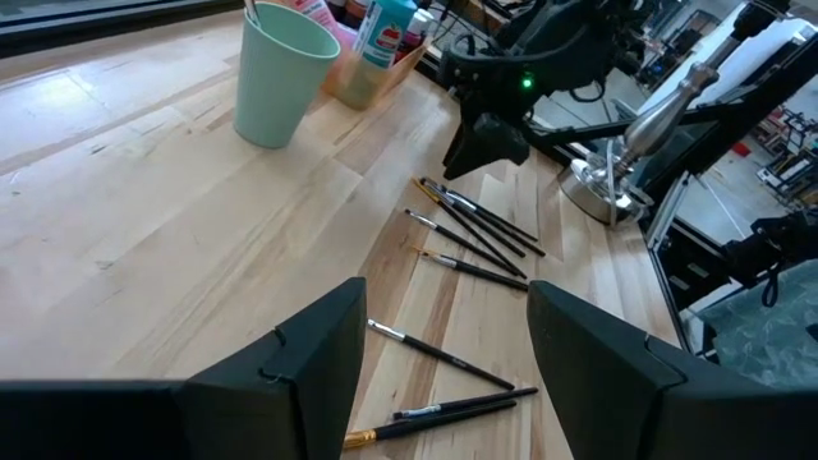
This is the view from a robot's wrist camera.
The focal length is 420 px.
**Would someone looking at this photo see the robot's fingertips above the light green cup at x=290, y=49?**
No

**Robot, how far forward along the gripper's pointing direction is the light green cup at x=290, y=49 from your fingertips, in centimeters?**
25.2 centimeters

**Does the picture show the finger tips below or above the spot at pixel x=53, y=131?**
Below

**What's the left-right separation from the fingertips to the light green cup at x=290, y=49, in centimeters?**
Left 10.5 centimeters

